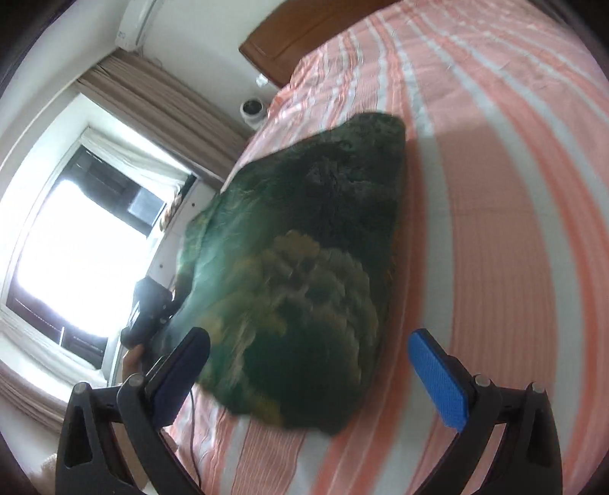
Operator: i need the depth for the surface at (389,140)
In cm, please. Tell me briefly.
Robot: The surface at (389,140) is at a depth of 20.1 cm.
Operator: how far away is the surface at (450,411) from the camera in this shot
In cm, please. Answer in a sentence.
Robot: The picture puts the surface at (450,411) at a depth of 6.0 cm.
Operator: Depth reading at the surface at (236,98)? In cm, please. Answer in a sentence.
Robot: In camera coordinates, the surface at (236,98) has a depth of 163.5 cm.
Operator: Depth reading at the surface at (451,329)? In cm, please. Tell me briefly.
Robot: The surface at (451,329) is at a depth of 13.9 cm.
Operator: If I drew a straight line from the surface at (236,98) to the surface at (450,411), how long would it be? In cm, please. Answer in a sentence.
Robot: The actual distance between the surface at (236,98) and the surface at (450,411) is close to 228.3 cm.
Operator: Depth comparison between the surface at (482,332) and the surface at (423,235): which is farther? Answer in a sentence.
Robot: Of the surface at (482,332) and the surface at (423,235), the one with the larger depth is the surface at (423,235).
Operator: What's the 3D distance the surface at (214,324) to the surface at (389,140)? In cm, please. Answer in a sentence.
Robot: The distance separating the surface at (214,324) and the surface at (389,140) is roughly 22.7 cm.
Operator: What's the distance between the surface at (482,332) and the surface at (451,329)? In cm, please. Answer in a sentence.
Robot: The surface at (482,332) and the surface at (451,329) are 2.3 cm apart.
